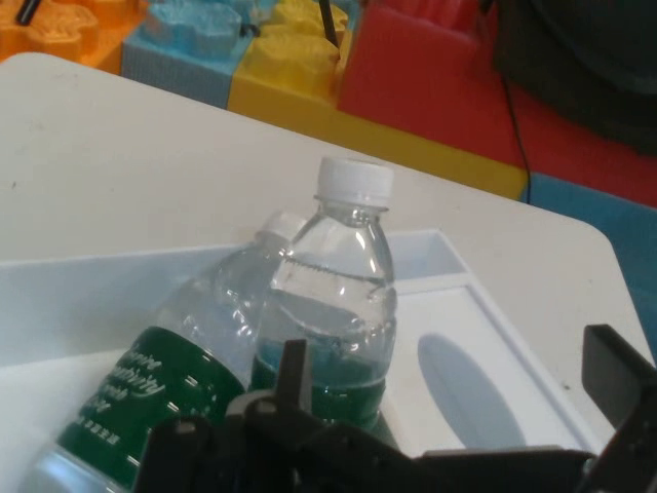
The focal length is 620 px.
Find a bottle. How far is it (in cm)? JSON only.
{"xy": [332, 297], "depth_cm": 25.6}
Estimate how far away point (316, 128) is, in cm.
87.9
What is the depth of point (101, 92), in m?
0.555
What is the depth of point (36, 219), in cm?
42.2
